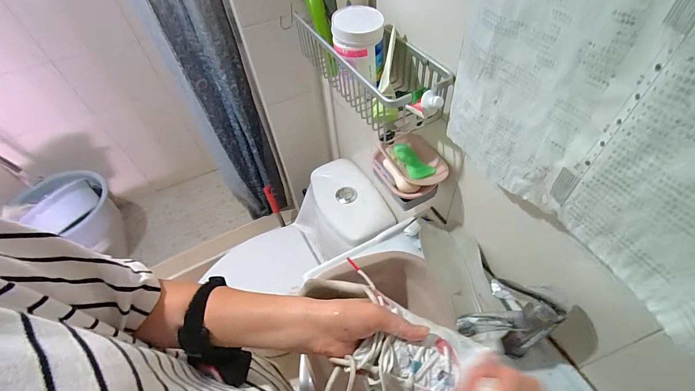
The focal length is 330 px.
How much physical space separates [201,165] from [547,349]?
196.5 cm

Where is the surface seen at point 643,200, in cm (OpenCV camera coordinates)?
(26.1, 0.5, 28.2)

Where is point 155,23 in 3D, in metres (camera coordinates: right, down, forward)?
(-0.498, -0.446, 0.847)

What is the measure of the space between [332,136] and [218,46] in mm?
467

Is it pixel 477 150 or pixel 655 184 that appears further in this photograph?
pixel 477 150

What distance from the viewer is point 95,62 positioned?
1.49m

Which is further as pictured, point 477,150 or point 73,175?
point 73,175

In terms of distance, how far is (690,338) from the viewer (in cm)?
27.9

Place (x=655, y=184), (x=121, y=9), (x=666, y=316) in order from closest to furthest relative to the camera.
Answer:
(x=655, y=184) → (x=666, y=316) → (x=121, y=9)

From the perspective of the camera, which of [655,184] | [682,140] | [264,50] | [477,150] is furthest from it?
[264,50]

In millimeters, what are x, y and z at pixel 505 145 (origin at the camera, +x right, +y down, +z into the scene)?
(201, -64, 407)

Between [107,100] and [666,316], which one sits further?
[107,100]

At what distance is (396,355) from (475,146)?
0.953 feet

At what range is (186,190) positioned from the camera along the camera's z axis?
2042 millimetres

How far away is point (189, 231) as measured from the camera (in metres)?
1.94

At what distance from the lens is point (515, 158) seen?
1.325ft

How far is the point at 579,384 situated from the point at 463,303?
0.659 ft

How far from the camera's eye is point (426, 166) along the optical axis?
61.5cm

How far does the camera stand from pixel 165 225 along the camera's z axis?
2035 mm

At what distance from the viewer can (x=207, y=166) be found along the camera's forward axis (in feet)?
6.63

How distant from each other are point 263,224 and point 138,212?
38.44 inches

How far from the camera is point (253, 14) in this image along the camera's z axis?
0.97m

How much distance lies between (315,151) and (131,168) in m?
1.28
